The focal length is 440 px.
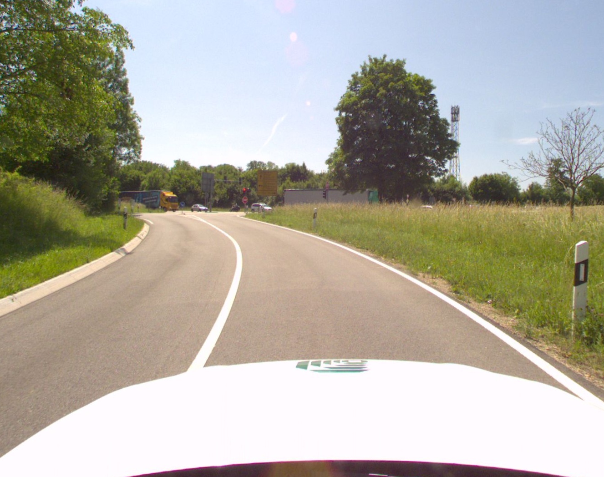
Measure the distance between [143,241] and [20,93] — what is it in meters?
7.43

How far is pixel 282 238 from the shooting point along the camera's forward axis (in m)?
16.1

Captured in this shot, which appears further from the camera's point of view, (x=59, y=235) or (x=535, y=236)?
(x=59, y=235)

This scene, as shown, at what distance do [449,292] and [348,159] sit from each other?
3168 centimetres

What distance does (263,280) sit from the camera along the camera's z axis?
835cm

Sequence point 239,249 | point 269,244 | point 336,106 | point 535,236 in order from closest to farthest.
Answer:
point 535,236 → point 239,249 → point 269,244 → point 336,106

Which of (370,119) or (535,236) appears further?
(370,119)

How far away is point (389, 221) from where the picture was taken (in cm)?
1897

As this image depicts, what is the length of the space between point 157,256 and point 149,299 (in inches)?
207

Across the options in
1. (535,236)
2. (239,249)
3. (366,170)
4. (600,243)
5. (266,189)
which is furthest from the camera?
(266,189)

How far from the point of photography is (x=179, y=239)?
16648 mm

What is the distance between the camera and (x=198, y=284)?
321 inches

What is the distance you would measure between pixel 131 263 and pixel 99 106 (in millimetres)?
8993

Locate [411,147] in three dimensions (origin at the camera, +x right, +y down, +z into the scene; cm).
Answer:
(939, -767, 3666)

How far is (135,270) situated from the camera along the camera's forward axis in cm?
1024

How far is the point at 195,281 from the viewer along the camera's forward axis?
8392mm

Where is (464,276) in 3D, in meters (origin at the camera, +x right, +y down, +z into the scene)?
(2.91, 0.64, 7.80)

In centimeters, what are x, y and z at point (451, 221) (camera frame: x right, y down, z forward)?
(509, -58, 1469)

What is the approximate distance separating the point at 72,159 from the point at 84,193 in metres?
2.67

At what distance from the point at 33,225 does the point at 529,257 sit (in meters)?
15.6

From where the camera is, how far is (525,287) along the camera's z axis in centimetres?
690

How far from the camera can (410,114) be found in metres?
36.9

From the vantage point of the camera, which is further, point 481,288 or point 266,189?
point 266,189
